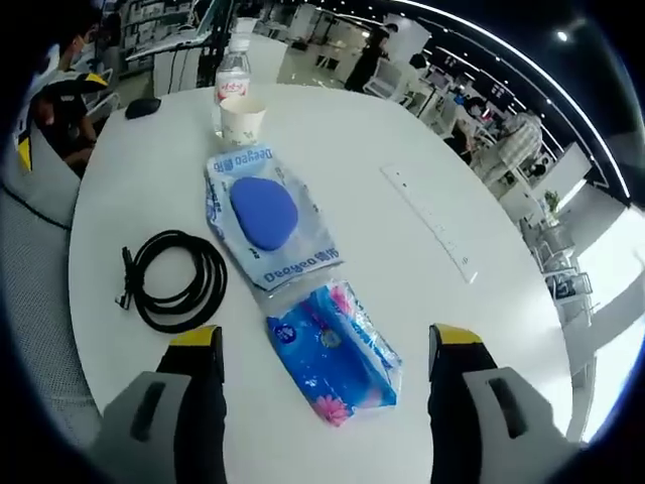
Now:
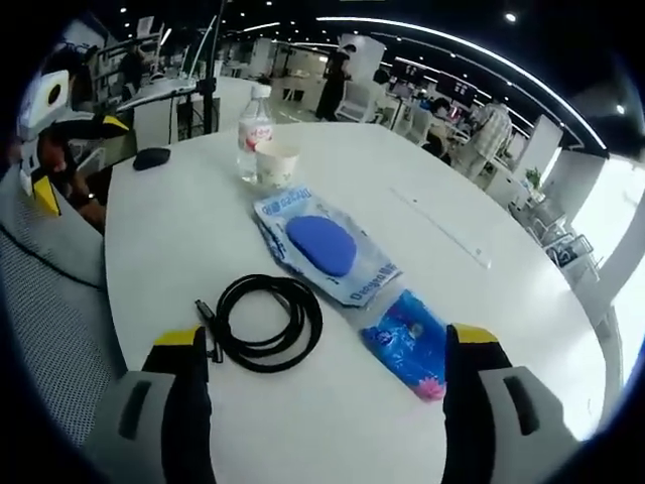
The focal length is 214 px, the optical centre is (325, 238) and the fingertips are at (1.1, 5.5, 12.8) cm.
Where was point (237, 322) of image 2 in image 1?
[150, 275]
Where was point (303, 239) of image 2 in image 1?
[242, 202]
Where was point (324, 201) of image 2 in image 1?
[283, 164]
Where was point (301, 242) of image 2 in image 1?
[239, 205]
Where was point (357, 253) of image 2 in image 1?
[296, 228]
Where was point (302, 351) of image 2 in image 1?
[193, 317]
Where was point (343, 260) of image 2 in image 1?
[276, 233]
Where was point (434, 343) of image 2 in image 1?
[349, 360]
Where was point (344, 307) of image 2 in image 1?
[254, 285]
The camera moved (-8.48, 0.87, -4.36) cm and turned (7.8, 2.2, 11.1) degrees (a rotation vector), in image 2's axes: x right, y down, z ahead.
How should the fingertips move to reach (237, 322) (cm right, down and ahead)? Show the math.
In image 1: (150, 275)
Lens distortion: too large to triangulate
Depth by eye ≈ 19.6 cm
Right of the camera ≈ -9.2 cm
Down from the camera ≈ 8.7 cm
Offset = (right, down, depth) − fingertips = (-9.2, 8.7, 19.6) − (1.1, 5.5, 12.8) = (-10.3, 3.2, 6.8) cm
Between the fingers? no
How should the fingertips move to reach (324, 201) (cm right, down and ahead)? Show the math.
In image 1: (283, 164)
Lens distortion: small
Corrected for the turn = (283, 164) rotated by (-7.8, -2.2, -11.1) degrees = (266, 205)
Parallax in x = 266 − 324 = -58 px
Pixels from centre = 266 − 325 = -59 px
Depth = (focal length × move right − pixels from centre × move ahead) / parallax = (214 × (-8.48) − (-59) × (-4.36)) / (-58) = (-1814.72 − 257.24) / (-58) = -2071.96 / (-58) = 35.7 cm
Right of the camera = (x − centre x) × depth / focal length = (324 − 325) × 35.7 / 214 = -0.2 cm
Down from the camera = (y − centre y) × depth / focal length = (201 − 238) × 35.7 / 214 = -6.2 cm
Offset = (right, down, depth) − fingertips = (-0.2, -6.2, 35.7) − (1.1, 5.5, 12.8) = (-1.3, -11.7, 22.9) cm
Between the fingers? no
